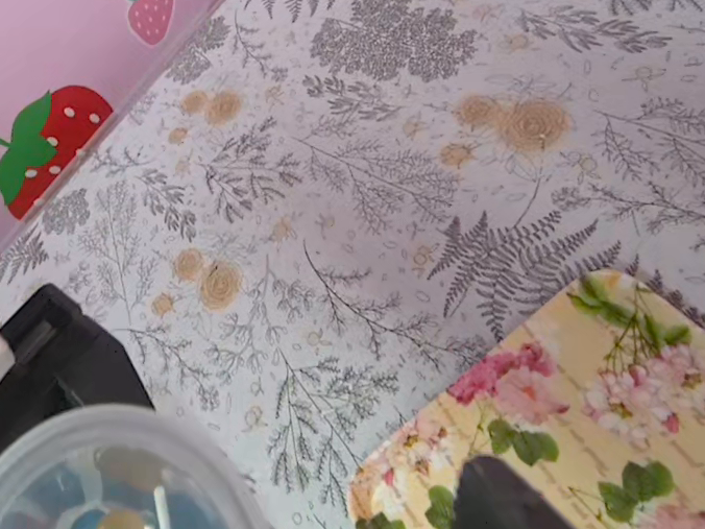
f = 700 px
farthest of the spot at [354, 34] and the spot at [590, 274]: The spot at [354, 34]
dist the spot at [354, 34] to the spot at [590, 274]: 30.0 cm
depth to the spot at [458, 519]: 11.2 cm
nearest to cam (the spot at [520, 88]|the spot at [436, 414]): The spot at [436, 414]
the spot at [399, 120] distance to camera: 60.9 cm
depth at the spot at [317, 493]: 50.4 cm
